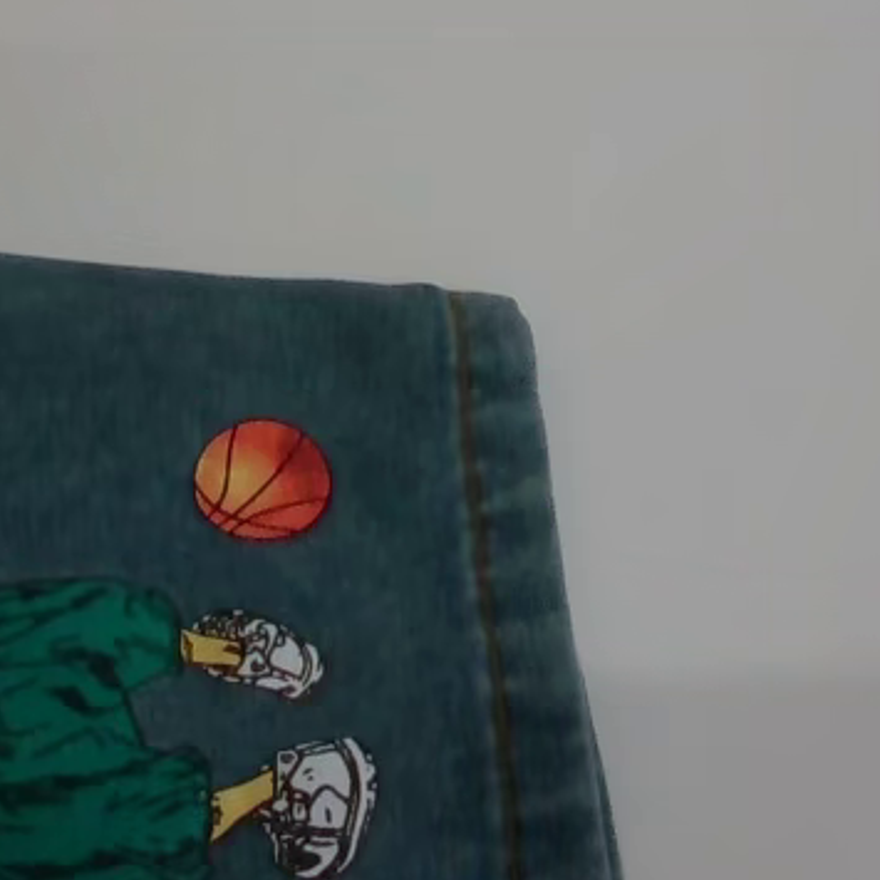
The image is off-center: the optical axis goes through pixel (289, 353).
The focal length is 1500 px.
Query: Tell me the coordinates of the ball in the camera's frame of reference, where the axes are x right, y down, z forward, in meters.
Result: (-0.005, 0.026, 0.293)
